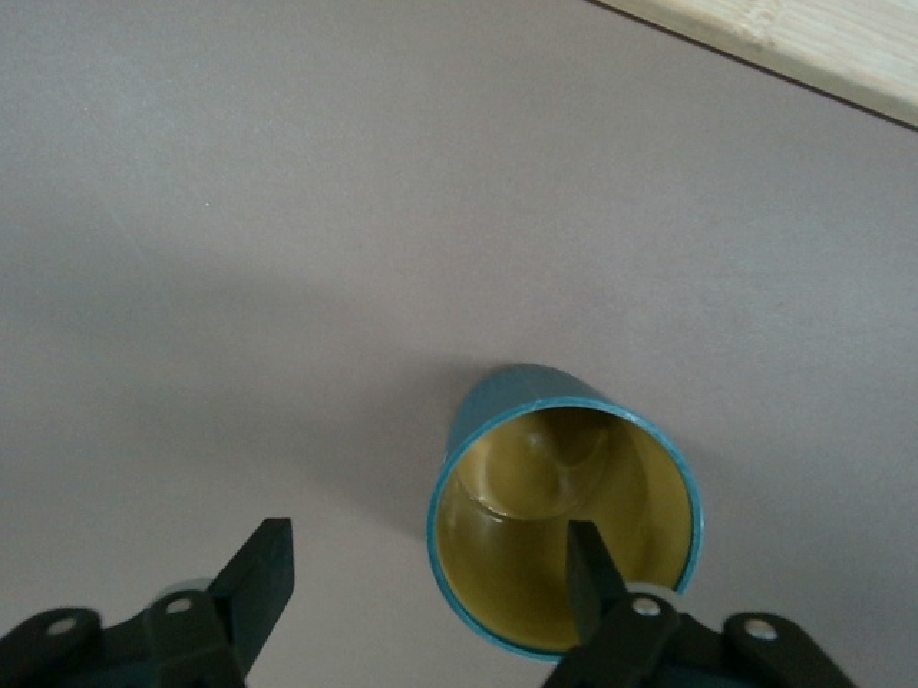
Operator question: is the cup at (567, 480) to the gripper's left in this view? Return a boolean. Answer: false
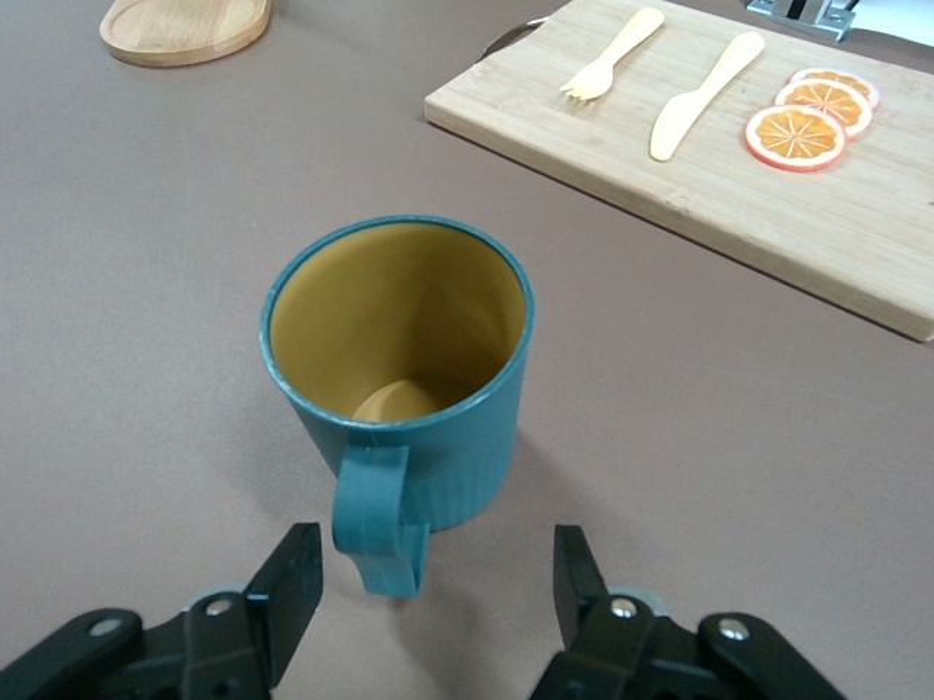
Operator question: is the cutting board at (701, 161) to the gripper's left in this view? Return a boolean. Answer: false
